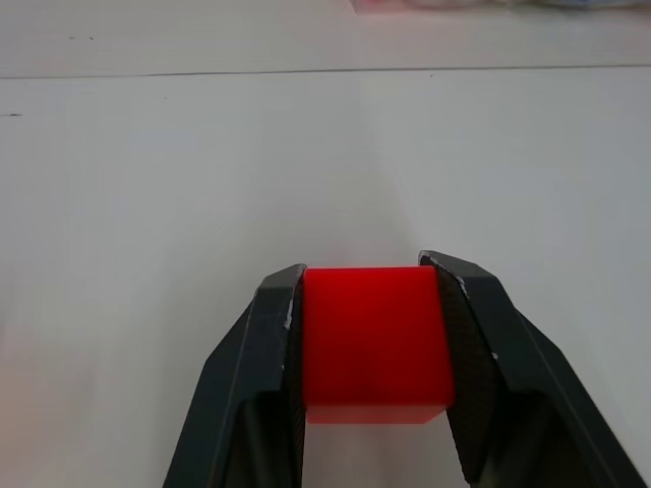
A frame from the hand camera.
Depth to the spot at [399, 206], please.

I'd estimate 6 in.

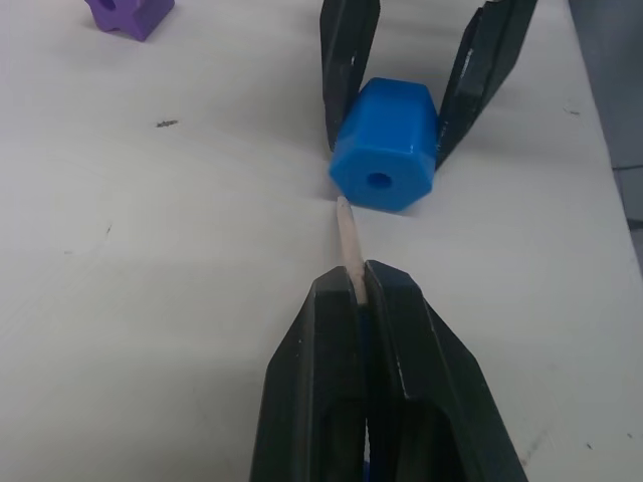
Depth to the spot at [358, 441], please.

I'd estimate 2 in.

